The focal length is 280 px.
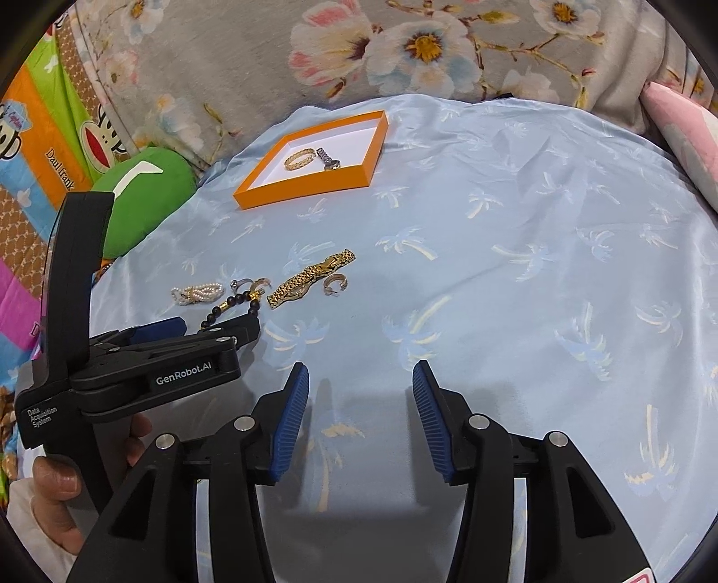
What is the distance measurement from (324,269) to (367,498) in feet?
0.535

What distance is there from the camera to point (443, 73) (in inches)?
14.91

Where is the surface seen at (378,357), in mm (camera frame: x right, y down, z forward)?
(10, 31, 154)

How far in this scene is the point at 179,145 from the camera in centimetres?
52.2

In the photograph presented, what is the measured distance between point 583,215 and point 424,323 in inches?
7.83

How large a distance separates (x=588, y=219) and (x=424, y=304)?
190 mm

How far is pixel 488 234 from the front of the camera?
0.202 metres

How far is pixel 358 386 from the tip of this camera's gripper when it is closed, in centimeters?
1.8

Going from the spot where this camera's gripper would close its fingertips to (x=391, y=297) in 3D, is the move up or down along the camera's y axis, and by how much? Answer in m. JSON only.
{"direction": "up", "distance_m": 0.039}

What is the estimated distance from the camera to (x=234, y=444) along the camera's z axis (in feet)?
0.211

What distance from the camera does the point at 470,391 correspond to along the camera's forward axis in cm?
12.6

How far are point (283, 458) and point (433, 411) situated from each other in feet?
0.168

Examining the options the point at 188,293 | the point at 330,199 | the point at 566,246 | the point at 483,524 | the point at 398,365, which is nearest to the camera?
the point at 483,524

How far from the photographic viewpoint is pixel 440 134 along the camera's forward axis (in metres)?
0.352

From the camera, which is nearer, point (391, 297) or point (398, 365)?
point (398, 365)

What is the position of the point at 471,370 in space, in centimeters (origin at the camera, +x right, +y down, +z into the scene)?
(5.7, 3.6, 13.3)

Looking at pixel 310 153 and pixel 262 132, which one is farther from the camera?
pixel 262 132

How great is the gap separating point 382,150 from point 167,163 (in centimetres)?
54.9

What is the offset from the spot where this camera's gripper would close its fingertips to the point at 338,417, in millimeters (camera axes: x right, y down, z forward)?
(-13, 23, 5)

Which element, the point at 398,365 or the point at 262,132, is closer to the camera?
the point at 398,365

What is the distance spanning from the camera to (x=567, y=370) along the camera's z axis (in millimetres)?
114

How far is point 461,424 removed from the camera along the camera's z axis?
0.077 meters

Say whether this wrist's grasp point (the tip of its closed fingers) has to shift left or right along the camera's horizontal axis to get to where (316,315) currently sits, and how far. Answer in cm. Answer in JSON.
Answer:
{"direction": "left", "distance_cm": 3.2}

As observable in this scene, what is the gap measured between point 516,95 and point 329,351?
601 mm

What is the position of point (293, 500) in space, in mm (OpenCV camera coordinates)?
(-33, 97, 107)

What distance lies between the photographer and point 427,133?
364 mm

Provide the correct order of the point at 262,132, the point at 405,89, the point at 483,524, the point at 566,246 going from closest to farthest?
1. the point at 483,524
2. the point at 566,246
3. the point at 405,89
4. the point at 262,132
